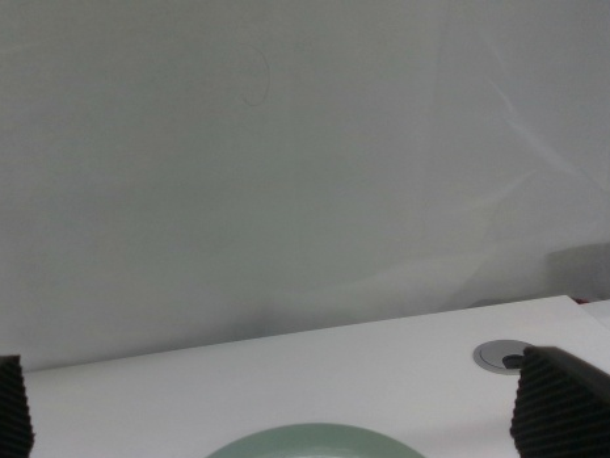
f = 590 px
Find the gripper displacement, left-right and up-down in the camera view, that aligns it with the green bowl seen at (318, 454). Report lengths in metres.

0.038 meters right, then 0.216 meters down.

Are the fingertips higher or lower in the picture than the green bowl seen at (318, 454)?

Higher.

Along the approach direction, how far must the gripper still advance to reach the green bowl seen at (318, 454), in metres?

0.236 meters.

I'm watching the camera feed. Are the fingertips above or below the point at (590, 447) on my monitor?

Above.

